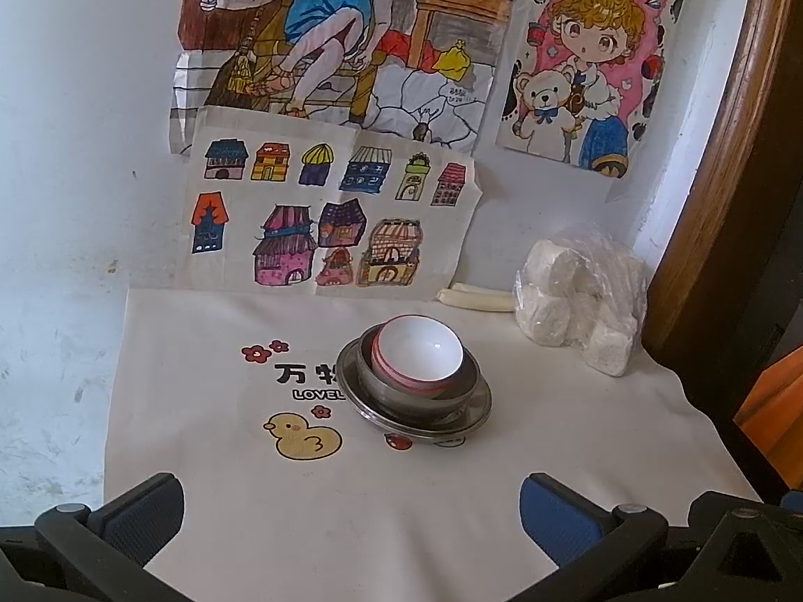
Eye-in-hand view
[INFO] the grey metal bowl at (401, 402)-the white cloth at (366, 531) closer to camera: The white cloth
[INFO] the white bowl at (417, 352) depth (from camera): 50.8 centimeters
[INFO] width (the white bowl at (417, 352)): 8.5 centimeters
